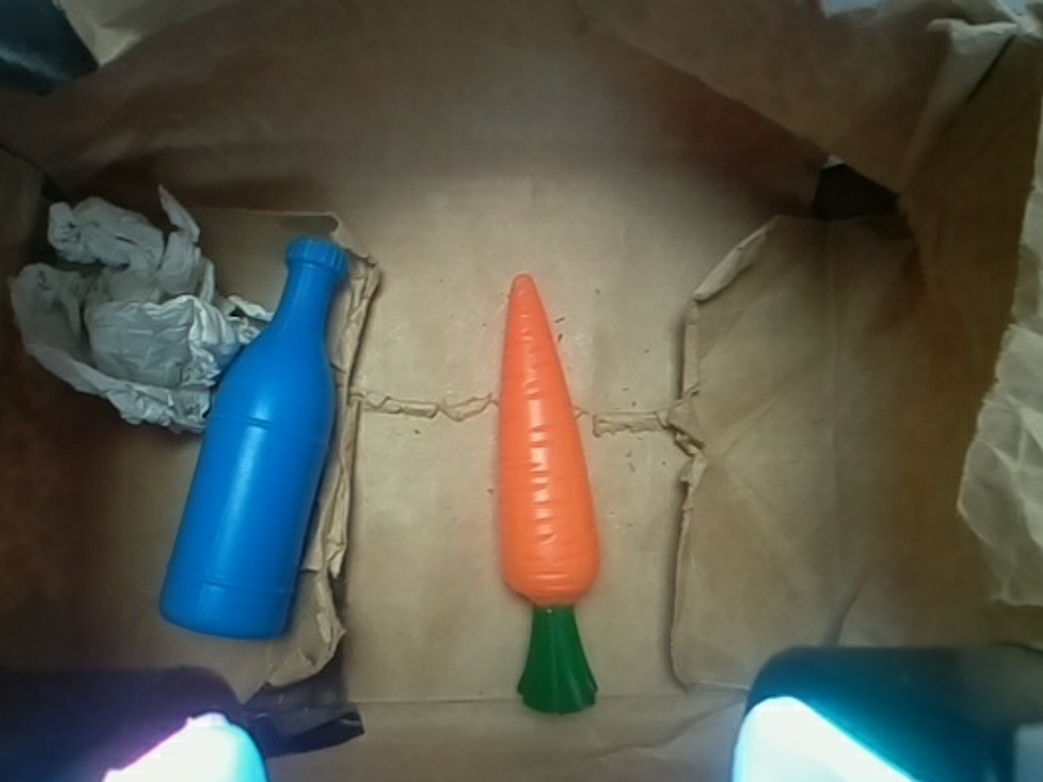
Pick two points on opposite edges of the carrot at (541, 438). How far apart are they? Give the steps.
Physical size ~ 13.2 cm
Edge pixels: (530, 275), (561, 713)
Size in the image = sqrt((561 - 530)**2 + (713 - 275)**2) = 439 px
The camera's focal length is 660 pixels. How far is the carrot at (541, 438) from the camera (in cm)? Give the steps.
Distance from the camera = focal length * physical size / size in the image = 660 * 13.2 / 439 = 19.8 cm
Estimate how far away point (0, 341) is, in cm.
16.9
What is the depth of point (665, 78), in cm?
18.9
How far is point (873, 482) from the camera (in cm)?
20.4
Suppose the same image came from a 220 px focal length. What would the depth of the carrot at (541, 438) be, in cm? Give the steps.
Distance from the camera = focal length * physical size / size in the image = 220 * 13.2 / 439 = 6.6 cm
